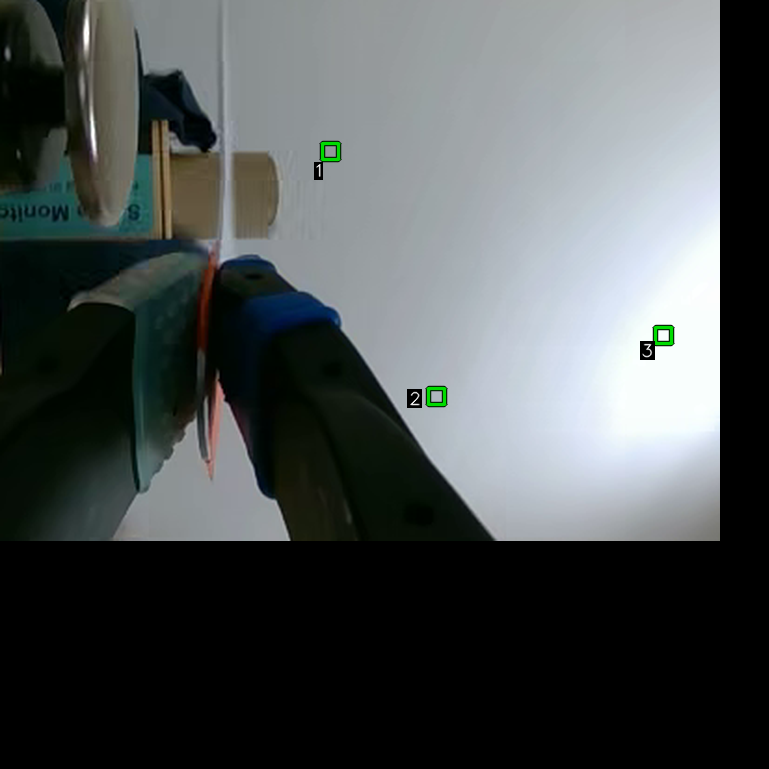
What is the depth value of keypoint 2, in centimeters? Keypoint 2 sits about 162 cm away.
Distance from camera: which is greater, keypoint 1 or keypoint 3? The more distant is keypoint 3.
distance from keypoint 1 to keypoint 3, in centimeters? approx 82 cm
